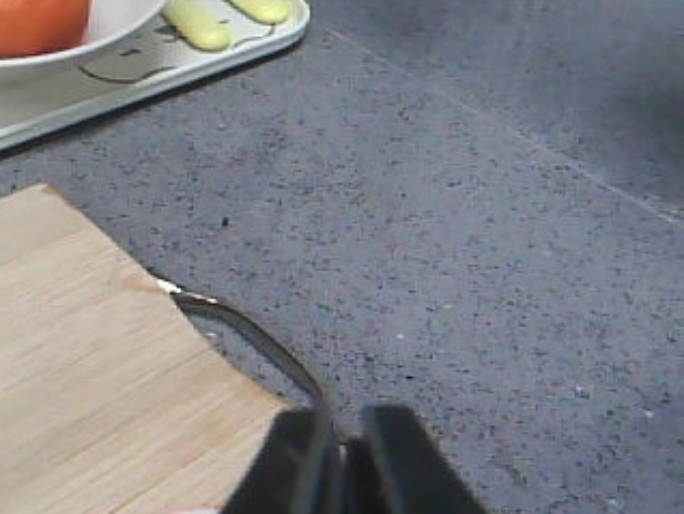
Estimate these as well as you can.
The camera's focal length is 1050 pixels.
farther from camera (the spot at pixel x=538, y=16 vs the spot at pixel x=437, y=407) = spot at pixel x=538, y=16
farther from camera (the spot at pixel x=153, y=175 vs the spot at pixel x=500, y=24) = spot at pixel x=500, y=24
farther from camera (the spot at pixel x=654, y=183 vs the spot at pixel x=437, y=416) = spot at pixel x=654, y=183
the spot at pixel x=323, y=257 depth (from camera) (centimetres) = 42.7
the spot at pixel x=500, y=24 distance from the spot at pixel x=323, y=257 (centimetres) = 23.4
